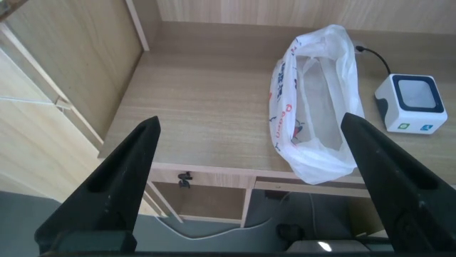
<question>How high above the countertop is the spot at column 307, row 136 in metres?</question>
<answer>about 0.000 m</answer>
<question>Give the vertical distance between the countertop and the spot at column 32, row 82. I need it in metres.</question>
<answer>about 0.153 m</answer>
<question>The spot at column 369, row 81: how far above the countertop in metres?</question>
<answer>about 0.000 m</answer>
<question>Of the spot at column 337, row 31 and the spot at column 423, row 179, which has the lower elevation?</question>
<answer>the spot at column 337, row 31</answer>
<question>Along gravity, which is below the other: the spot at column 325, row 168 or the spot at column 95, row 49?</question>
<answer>the spot at column 325, row 168</answer>
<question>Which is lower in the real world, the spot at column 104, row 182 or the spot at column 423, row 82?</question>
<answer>the spot at column 423, row 82</answer>
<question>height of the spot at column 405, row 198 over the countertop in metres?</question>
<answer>about 0.331 m</answer>
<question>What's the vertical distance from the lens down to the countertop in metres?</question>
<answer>about 0.411 m</answer>
